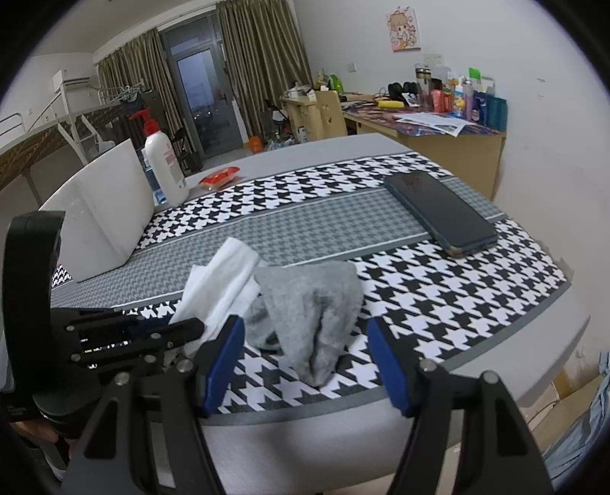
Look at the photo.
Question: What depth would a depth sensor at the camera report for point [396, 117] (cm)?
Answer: 66.1 centimetres

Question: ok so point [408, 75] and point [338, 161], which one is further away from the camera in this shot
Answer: Point [408, 75]

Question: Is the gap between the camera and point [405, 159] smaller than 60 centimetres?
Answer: Yes

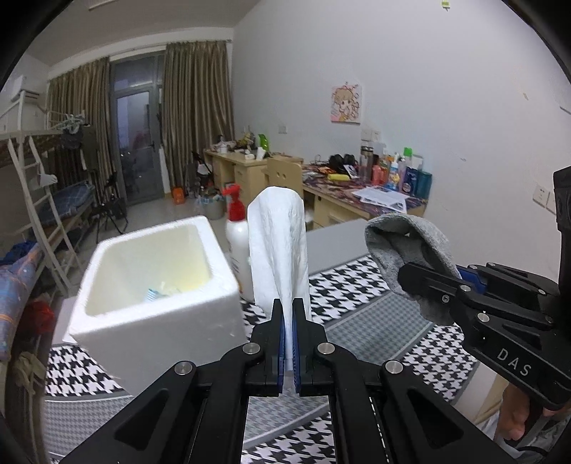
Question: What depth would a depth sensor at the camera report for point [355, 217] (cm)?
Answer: 87.4 centimetres

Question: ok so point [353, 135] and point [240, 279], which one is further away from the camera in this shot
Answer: Point [353, 135]

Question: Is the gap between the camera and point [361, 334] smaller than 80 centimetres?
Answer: Yes

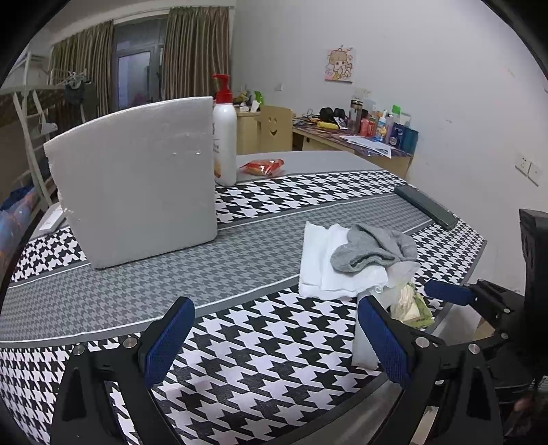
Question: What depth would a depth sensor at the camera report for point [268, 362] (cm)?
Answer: 14.0 centimetres

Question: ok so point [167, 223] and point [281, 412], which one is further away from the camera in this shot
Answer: Point [167, 223]

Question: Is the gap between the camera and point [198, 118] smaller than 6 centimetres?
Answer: No

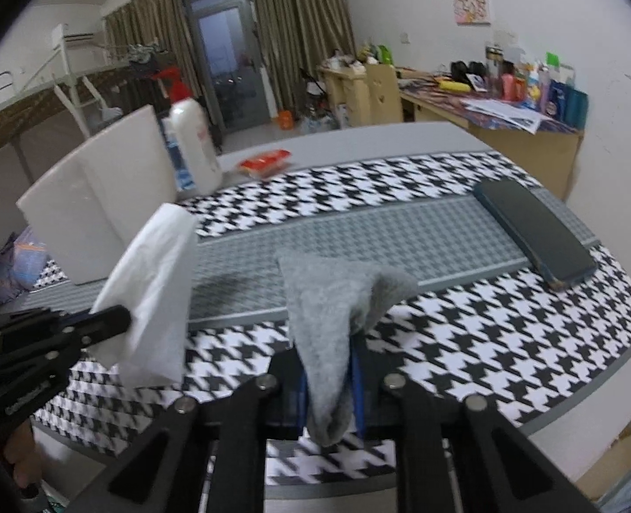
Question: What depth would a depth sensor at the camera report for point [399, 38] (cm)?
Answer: 160.4 centimetres

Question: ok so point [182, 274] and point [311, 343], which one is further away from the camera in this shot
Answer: Point [182, 274]

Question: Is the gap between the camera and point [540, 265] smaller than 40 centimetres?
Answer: Yes

